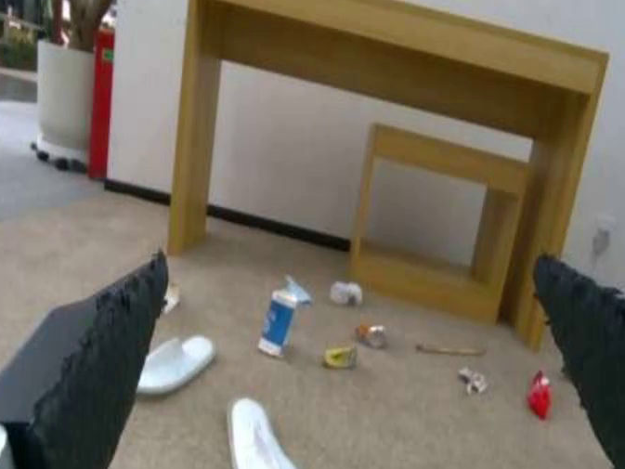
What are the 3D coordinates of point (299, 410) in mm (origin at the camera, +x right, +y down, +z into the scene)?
(-30, 281, 938)

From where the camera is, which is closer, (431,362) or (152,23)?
(431,362)

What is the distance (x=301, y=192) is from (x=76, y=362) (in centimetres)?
210.1

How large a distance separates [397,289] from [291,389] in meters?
0.811

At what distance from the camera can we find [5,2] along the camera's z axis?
22.448ft

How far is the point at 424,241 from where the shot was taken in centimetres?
215.0

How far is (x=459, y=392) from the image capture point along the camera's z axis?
45.54 inches

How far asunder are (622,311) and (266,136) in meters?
2.112

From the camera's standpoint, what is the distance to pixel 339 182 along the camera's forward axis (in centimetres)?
216.1

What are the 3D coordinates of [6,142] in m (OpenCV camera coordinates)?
(-1.840, -0.411, 2.705)

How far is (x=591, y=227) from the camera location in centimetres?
211.4

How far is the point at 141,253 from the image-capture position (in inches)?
61.00

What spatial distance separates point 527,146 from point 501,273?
2.241 ft

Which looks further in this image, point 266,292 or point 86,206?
point 86,206

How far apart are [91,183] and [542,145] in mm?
2055

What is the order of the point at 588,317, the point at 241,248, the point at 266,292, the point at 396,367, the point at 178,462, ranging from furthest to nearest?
the point at 241,248, the point at 266,292, the point at 396,367, the point at 178,462, the point at 588,317

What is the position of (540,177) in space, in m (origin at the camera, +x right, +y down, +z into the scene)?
(0.850, -0.158, 1.679)

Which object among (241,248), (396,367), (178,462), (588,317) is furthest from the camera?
(241,248)

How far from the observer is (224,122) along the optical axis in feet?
7.072

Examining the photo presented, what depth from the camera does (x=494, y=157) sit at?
1655mm

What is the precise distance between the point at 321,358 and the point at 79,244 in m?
0.895

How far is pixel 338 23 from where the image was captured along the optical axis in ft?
4.856

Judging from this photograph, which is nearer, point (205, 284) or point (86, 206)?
point (205, 284)
